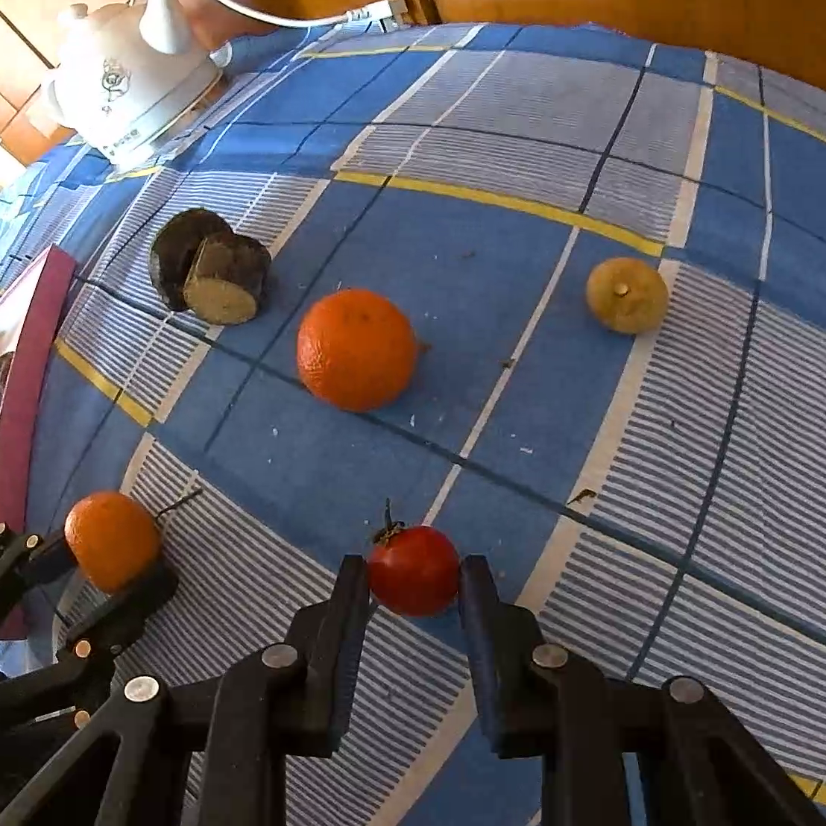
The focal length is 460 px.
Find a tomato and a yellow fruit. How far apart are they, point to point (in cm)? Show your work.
Tomato: at (411, 563), depth ≈ 12.8 cm
Yellow fruit: at (627, 294), depth ≈ 12.5 cm
Gap in the image plane ≈ 10.4 cm
Depth gap = 12.8 - 12.5 = 0.3 cm
Straight-line distance = sqrt(gap in the image plane^2 + depth gap^2) = sqrt(10.4^2 + 0.3^2) = 10.4 cm
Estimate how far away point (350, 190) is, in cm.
20.1
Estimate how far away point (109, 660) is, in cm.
12.7
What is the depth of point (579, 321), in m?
0.15
